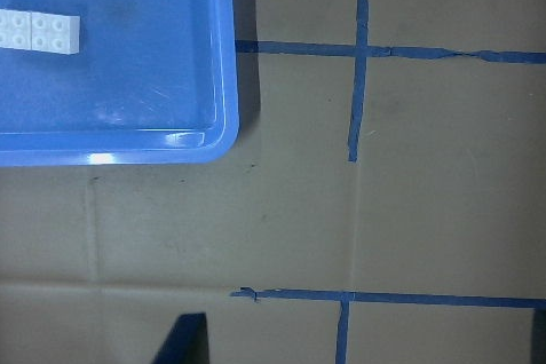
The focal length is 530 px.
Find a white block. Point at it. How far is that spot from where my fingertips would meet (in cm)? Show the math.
Where the fingertips would meet: pixel (366, 322), depth ≈ 16.0 cm
White block: pixel (10, 24), depth ≈ 44.5 cm
Ahead = object depth - fingertip depth = 44.5 - 16.0 = 28.5 cm
Right of the fingertips ≈ -27.7 cm
Down from the fingertips ≈ -14.6 cm
Total distance = √(ahead² + right² + down²) = √(28.5² + (-27.7)² + (-14.6)²) = 42.3 cm
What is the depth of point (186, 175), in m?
0.495
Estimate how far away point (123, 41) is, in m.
0.467
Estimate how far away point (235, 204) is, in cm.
50.1
